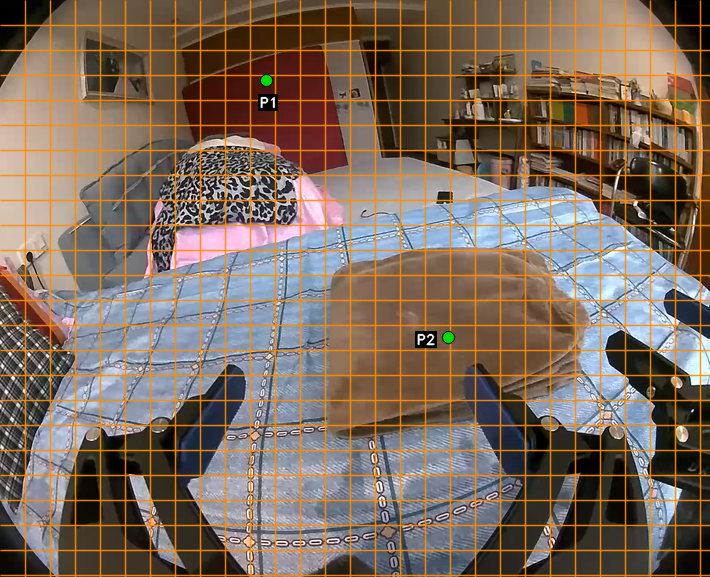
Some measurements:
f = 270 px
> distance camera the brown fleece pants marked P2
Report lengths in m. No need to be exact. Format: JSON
{"result_m": 0.26}
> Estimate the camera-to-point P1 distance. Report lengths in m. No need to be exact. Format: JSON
{"result_m": 2.46}
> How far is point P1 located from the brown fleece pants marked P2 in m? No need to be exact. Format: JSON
{"result_m": 3.60}
